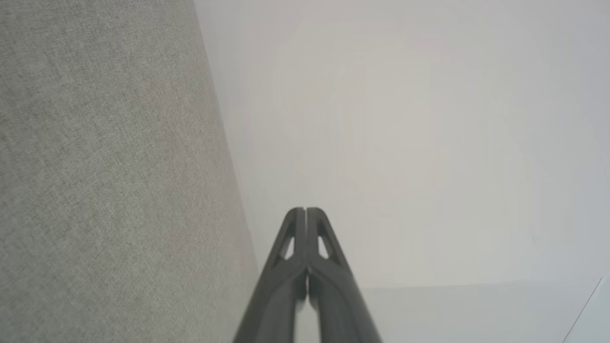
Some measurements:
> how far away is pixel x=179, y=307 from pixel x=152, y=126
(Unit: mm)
My estimate is 147 mm.
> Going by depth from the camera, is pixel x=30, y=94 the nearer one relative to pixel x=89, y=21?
yes
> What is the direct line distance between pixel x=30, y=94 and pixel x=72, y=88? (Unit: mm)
Straight line: 25 mm.
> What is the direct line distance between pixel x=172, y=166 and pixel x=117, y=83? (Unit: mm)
My estimate is 81 mm.
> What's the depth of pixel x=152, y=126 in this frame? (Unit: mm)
About 240 mm.
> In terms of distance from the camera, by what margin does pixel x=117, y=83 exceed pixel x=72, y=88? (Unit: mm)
My estimate is 34 mm.
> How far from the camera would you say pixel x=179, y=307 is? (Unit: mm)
Somewhere near 260 mm.
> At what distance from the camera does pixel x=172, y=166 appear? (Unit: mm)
Depth: 263 mm.
